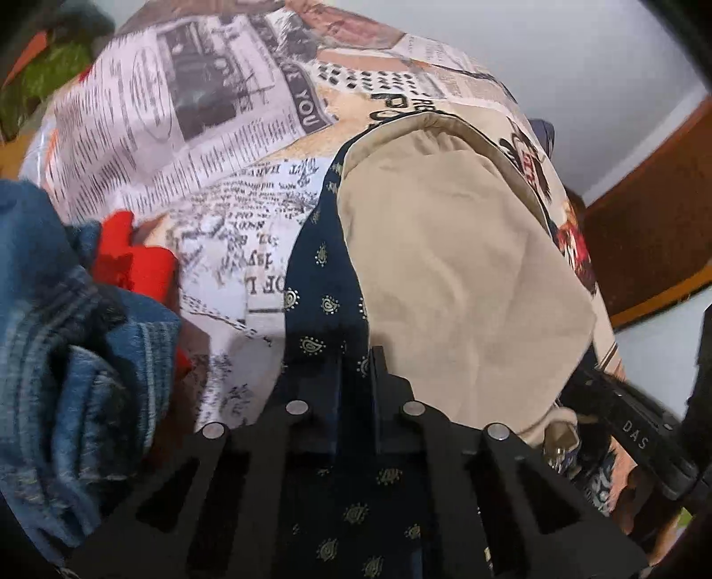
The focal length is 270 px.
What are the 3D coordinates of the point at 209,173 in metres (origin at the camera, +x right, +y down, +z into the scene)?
(-0.128, -0.098, 0.197)

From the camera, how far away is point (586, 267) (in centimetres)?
30.0

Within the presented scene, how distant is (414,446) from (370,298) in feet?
0.271

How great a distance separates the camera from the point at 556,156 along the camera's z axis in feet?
3.782

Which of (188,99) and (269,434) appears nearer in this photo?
(269,434)

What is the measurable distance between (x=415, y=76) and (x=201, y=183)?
0.265 m

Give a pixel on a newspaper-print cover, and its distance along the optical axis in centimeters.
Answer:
(178, 112), 16.5 centimeters

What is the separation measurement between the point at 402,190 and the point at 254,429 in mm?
157

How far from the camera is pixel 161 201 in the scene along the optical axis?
18.4cm

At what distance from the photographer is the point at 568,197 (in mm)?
1422

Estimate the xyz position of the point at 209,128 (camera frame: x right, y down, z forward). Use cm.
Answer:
(-13.1, -14.1, 18.6)

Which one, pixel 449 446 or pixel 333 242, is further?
pixel 333 242

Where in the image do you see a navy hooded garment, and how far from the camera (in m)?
(321, 276), 0.122 m

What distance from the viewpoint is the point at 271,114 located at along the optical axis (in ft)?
0.682

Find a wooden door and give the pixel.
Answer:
(645, 245)

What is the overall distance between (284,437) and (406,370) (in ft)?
0.250

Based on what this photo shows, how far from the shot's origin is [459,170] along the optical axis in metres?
0.169

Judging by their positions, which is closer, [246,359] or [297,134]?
[246,359]

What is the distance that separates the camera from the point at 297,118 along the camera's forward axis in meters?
0.220

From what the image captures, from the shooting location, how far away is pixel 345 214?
0.156 m
